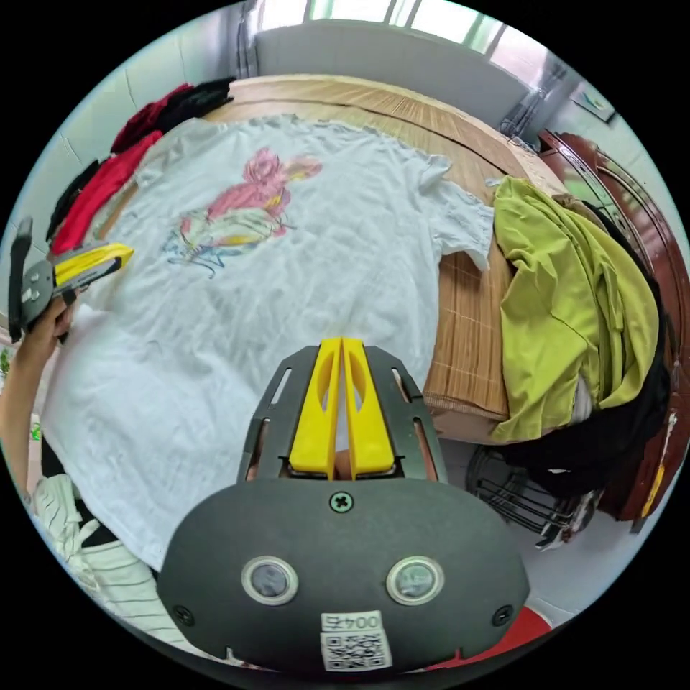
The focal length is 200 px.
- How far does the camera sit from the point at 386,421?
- The depth is 7.3 centimetres.
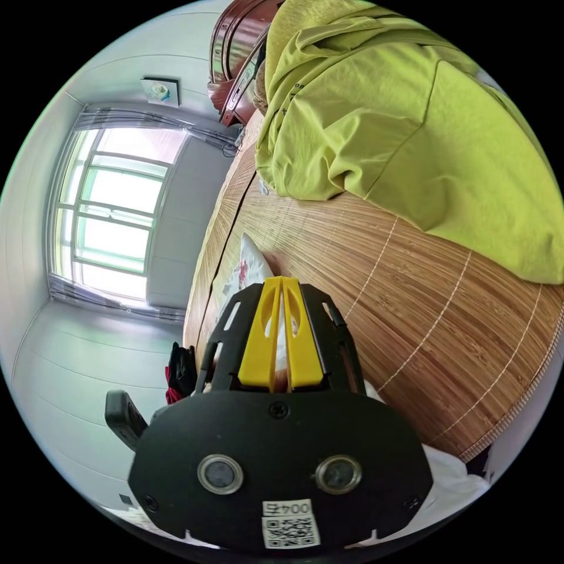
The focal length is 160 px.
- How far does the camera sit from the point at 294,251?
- The depth is 32.1 centimetres.
